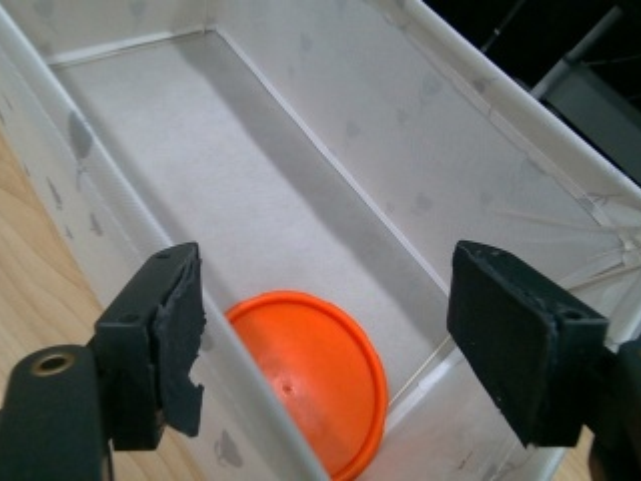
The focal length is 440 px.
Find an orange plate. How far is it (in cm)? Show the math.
Location: (313, 351)
Edges: (273, 293), (376, 448)
Span in pixels = sqrt((376 - 273)^2 + (448 - 293)^2) = 186 px
Real span: about 13.3 cm
Depth = focal length * real span / span in pixels = 440 * 13.3 / 186 = 31.5 cm
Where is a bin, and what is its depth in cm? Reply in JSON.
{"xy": [297, 133], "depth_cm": 46.9}
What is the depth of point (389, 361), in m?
0.371
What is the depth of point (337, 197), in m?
0.442
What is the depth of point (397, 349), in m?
0.378
